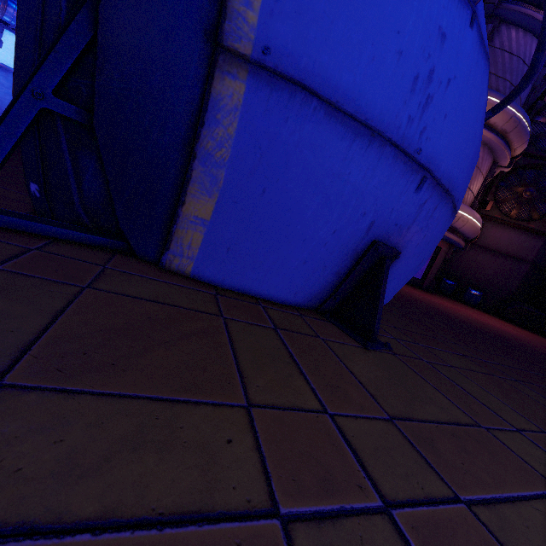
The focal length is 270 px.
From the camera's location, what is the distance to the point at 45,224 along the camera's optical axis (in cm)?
216

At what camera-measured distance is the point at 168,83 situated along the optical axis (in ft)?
6.31

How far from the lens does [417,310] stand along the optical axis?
20.8 ft

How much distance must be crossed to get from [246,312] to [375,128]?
181 centimetres

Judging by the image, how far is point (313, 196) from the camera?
2.25m

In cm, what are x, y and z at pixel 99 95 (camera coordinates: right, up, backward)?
(-127, 130, -200)

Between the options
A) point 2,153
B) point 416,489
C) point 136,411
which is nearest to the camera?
point 136,411

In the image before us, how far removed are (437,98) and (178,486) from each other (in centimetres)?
316

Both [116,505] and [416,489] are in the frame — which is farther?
[416,489]

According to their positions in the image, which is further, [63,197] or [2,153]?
[63,197]

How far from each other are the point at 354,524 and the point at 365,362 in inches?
56.1

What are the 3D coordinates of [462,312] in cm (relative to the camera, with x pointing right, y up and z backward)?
(755, -158, -1086)

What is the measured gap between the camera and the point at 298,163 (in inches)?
83.5

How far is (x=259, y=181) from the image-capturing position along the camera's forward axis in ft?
6.92

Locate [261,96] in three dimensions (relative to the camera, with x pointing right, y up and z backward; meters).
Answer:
(-0.08, 1.24, -1.93)

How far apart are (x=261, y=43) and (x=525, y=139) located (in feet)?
56.7

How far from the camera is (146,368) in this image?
1.20 meters

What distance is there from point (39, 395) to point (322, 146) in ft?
7.12

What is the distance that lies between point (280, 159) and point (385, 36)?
46.8 inches

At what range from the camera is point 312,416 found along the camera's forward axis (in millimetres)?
1318

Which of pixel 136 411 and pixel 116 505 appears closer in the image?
pixel 116 505

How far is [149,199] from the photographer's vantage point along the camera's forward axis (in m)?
2.24

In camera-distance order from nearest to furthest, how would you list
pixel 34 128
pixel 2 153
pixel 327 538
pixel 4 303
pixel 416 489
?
pixel 327 538, pixel 416 489, pixel 4 303, pixel 2 153, pixel 34 128
